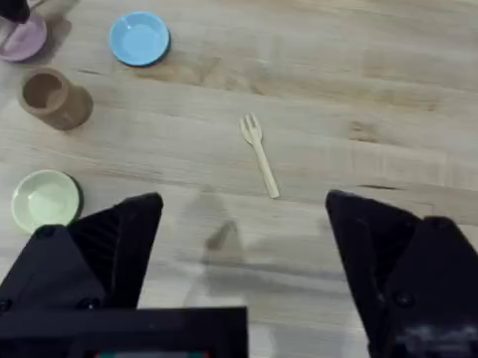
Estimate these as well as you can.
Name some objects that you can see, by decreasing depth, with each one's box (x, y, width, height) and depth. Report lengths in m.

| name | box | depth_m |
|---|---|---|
| blue bowl | [110, 12, 60, 55] | 0.491 |
| wooden fork | [240, 114, 40, 85] | 0.468 |
| brown wooden cup | [18, 68, 75, 62] | 0.446 |
| light green bowl | [12, 170, 69, 64] | 0.444 |

